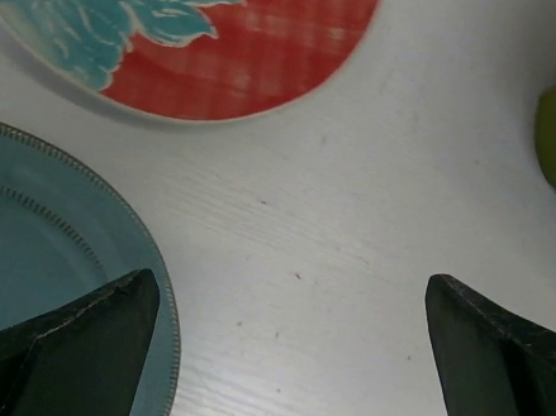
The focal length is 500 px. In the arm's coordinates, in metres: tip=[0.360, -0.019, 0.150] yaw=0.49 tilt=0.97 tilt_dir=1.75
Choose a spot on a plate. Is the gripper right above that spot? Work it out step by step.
Plate: pixel (183, 20)
Going straight down, the gripper lands at: (202, 264)
Gap right in the image ≈ -0.014 m
Gap up in the image ≈ 0.125 m
Image right, in the arm's axes = (cos(yaw), sin(yaw)) = (cos(0.49), sin(0.49)) = (0.882, 0.471)
Image up, in the arm's axes = (-sin(yaw), cos(yaw)) = (-0.471, 0.882)
Move = gap right × image right + gap up × image up = -0.014 × (0.882, 0.471) + 0.125 × (-0.471, 0.882) = (-0.071, 0.104) m
New position = tip + move = (0.360, -0.019) + (-0.071, 0.104) = (0.289, 0.085) m
Length of the move = √((-0.071)² + 0.104²) = 0.126 m
Lined up (within 0.02 m)? 0.126 ≥ 0.02, so no
